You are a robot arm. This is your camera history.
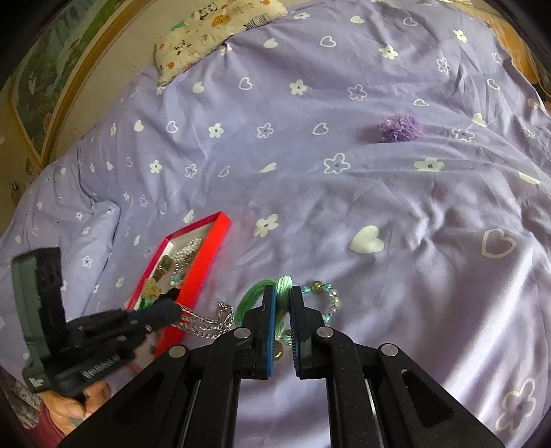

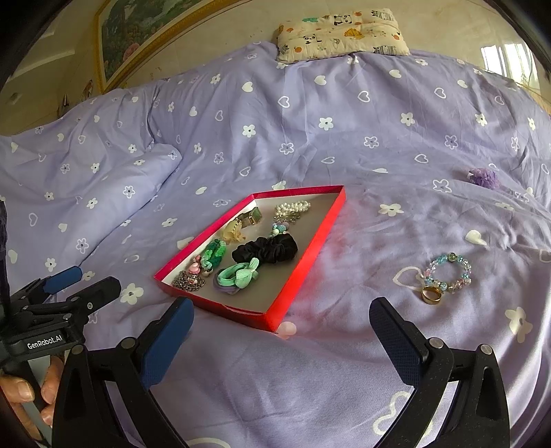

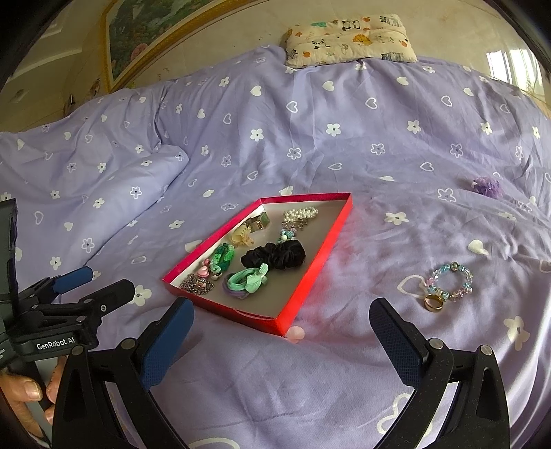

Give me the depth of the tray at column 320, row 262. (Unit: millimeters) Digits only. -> 246
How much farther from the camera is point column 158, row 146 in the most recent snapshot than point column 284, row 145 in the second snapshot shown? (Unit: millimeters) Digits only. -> 217
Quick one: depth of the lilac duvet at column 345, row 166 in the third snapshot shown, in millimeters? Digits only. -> 503
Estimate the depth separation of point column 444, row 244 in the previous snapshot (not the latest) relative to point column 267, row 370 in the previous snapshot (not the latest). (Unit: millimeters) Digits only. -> 91
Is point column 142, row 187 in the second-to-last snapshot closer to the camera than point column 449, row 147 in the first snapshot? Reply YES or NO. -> NO
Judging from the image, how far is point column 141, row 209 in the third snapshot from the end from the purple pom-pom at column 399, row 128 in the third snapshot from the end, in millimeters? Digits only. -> 770
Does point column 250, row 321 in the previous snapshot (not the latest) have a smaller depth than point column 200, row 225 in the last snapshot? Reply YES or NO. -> YES
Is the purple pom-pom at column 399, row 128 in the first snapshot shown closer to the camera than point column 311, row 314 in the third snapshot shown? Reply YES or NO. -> NO
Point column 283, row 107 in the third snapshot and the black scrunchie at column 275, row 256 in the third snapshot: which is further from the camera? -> point column 283, row 107 in the third snapshot
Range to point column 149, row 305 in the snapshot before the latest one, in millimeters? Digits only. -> 243
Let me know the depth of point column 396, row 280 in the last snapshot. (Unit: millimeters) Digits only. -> 211
